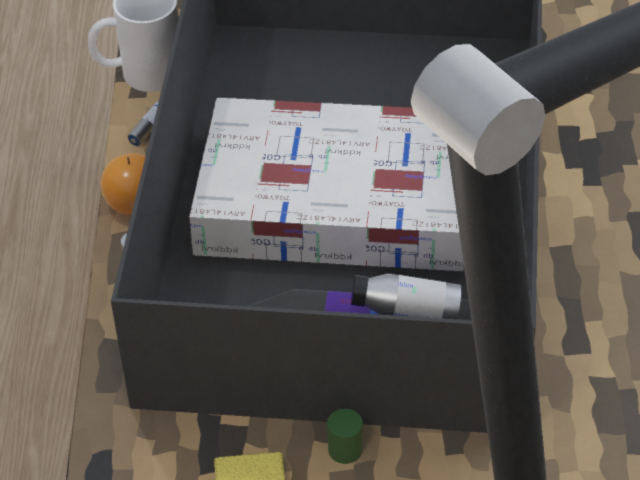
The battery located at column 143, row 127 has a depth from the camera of 197cm.
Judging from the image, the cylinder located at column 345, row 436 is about 5cm long.
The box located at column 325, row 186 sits 183cm from the camera.
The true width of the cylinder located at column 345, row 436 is 3cm.
